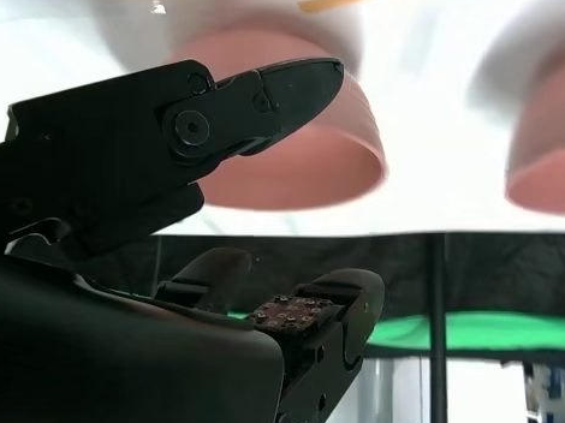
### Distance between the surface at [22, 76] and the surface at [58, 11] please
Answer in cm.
Estimated: 6.3cm.

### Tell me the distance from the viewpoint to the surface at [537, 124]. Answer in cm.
The depth is 20.3cm.

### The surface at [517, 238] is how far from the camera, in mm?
It's roughly 771mm from the lens.

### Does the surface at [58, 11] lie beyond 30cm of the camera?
No.

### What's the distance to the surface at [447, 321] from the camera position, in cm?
Depth: 77.0cm.

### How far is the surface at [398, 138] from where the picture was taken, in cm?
The camera is 31.1cm from the surface at [398, 138].

